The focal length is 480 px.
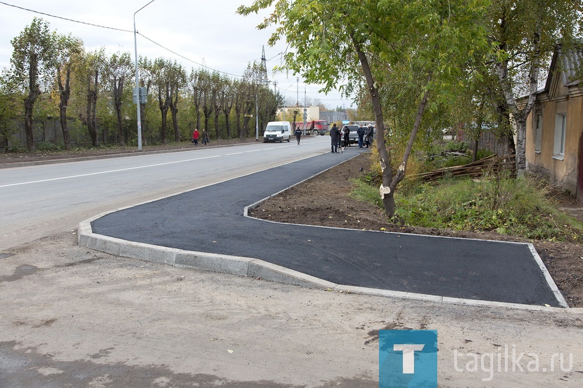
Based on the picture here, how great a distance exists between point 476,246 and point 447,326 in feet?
8.55

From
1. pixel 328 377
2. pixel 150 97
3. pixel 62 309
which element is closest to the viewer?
pixel 328 377

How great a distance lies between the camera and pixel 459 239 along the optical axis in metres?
6.97

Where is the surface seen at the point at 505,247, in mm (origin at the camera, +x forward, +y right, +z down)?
(6645, 2965, 740)

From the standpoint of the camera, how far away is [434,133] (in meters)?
10.6

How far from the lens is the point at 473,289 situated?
5.21 meters

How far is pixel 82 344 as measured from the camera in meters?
3.92

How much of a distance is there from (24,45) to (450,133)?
2187cm

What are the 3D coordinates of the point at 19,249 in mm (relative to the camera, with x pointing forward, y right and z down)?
(6840, -3884, 787)

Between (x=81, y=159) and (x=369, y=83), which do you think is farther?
(x=81, y=159)

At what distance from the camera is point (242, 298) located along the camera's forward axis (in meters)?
5.04

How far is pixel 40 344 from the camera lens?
3.89m

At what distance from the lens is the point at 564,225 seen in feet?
28.4

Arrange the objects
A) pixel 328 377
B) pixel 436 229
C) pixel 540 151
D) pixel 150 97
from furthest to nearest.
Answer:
pixel 150 97, pixel 540 151, pixel 436 229, pixel 328 377

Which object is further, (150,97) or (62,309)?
(150,97)

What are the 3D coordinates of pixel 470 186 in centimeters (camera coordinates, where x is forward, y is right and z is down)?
(1107, 413, -17)

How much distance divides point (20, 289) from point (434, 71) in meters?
6.61

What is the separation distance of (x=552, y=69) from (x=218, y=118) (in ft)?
159

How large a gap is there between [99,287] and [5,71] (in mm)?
24993

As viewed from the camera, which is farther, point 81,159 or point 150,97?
point 150,97

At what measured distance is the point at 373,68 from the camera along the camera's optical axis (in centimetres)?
925

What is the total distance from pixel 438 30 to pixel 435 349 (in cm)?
534

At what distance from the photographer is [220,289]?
531cm
